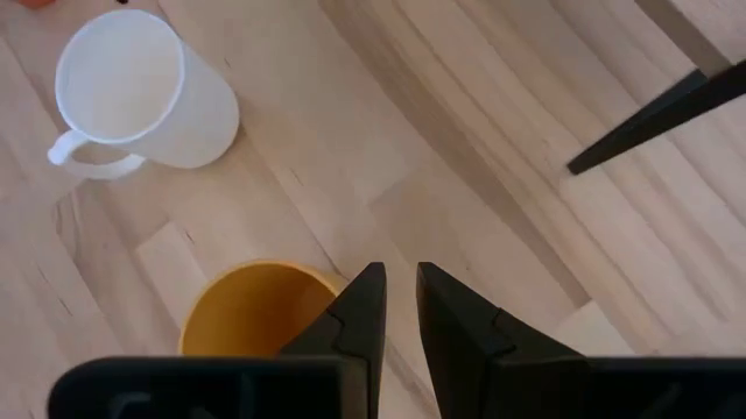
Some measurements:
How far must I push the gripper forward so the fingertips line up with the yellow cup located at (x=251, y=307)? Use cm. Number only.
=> 9.3
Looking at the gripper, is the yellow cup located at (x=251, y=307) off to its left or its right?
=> left
